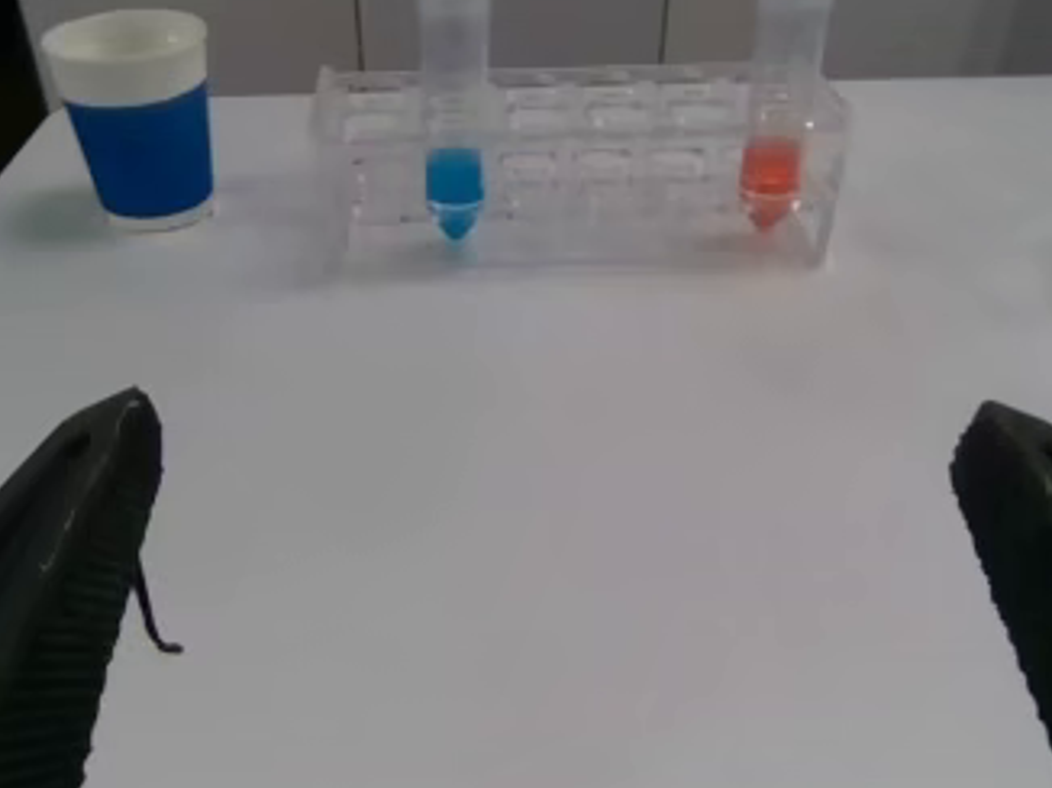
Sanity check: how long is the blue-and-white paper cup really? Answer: 4.2 inches
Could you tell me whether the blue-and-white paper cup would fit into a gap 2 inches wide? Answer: no
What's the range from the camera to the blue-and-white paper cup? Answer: 20.1 inches
